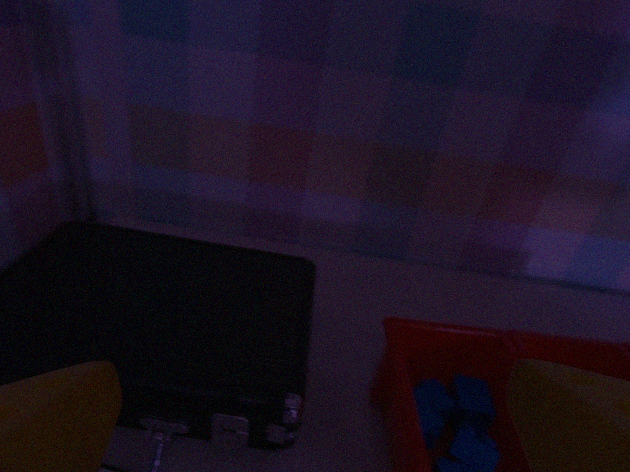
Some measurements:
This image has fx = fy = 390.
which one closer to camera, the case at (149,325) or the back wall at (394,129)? the case
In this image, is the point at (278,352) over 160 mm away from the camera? yes
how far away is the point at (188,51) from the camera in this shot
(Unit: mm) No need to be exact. 494 mm
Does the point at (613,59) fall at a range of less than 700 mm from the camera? yes
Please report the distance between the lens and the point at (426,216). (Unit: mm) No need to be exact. 590 mm
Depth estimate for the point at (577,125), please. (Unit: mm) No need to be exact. 512 mm
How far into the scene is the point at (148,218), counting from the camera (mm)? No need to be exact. 614 mm
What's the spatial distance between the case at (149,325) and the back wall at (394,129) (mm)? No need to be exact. 393 mm
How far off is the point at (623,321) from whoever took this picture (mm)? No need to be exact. 546 mm
